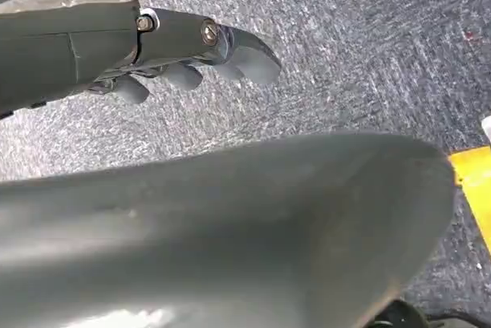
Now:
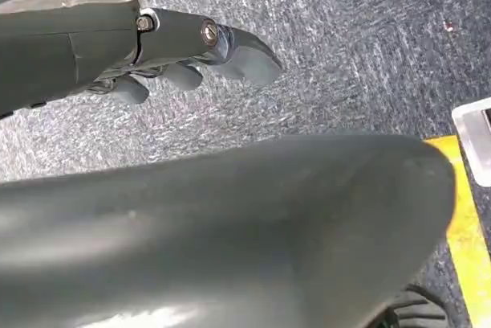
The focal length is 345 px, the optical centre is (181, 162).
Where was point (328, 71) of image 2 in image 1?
[345, 89]
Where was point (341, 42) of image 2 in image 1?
[356, 59]
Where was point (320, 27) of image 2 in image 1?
[334, 46]
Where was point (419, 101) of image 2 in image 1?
[444, 113]
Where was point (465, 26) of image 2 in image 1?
[486, 34]
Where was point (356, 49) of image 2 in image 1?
[373, 65]
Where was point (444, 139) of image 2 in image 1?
[476, 151]
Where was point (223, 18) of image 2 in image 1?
hidden
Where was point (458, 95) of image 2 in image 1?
[487, 104]
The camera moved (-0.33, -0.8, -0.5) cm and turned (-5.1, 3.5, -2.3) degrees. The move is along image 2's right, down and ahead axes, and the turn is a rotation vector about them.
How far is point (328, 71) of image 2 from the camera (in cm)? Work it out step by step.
In image 1: (345, 89)
Lens distortion: small
Without the rotation = (345, 89) rotated by (5.1, -3.5, 2.3) degrees = (326, 65)
Disparity in y = 65 - 71 = -6 px, too small to triangulate
Depth ≈ 55.8 cm
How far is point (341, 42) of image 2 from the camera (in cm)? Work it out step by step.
In image 1: (356, 59)
Lens distortion: small
Without the rotation = (356, 59) rotated by (5.1, -3.5, 2.3) degrees = (340, 35)
Disparity in y = 35 - 42 = -7 px, too small to triangulate
Depth ≈ 53.8 cm
